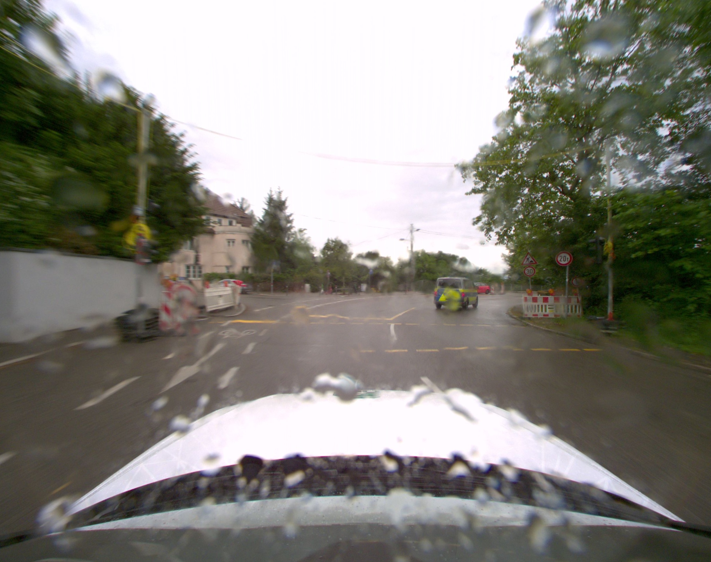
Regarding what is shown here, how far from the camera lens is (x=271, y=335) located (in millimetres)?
7995

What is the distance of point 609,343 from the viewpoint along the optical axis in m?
7.24

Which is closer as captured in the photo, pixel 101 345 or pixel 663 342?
pixel 101 345

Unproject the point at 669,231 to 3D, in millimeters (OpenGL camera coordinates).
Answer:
(8112, 1260, -7484)

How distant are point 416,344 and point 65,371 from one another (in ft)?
22.4

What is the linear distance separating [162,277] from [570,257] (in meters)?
18.3

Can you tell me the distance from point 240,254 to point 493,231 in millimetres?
27812

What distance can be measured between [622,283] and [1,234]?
17.6 m

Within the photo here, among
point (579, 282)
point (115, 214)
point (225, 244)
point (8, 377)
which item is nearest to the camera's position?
point (8, 377)

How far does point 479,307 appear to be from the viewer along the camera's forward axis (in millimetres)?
19773

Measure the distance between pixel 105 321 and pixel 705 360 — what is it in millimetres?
15200

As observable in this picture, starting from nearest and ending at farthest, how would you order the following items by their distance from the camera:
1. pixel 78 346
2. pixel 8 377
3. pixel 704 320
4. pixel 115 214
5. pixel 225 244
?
1. pixel 8 377
2. pixel 78 346
3. pixel 704 320
4. pixel 115 214
5. pixel 225 244

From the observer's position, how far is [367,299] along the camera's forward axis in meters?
23.1

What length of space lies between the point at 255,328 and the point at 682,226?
13.0 metres

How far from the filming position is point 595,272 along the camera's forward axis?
10.3m

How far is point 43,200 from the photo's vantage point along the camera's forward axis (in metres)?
6.66

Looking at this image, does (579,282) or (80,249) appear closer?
(80,249)

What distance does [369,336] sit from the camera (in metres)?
8.14

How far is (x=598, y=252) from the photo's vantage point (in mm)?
10889

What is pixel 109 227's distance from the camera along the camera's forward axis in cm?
926

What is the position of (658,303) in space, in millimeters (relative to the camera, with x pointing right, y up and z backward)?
(9261, -680, -8839)

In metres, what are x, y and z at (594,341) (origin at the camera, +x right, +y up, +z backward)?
(6.36, -1.58, -7.68)

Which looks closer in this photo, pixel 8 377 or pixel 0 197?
pixel 8 377
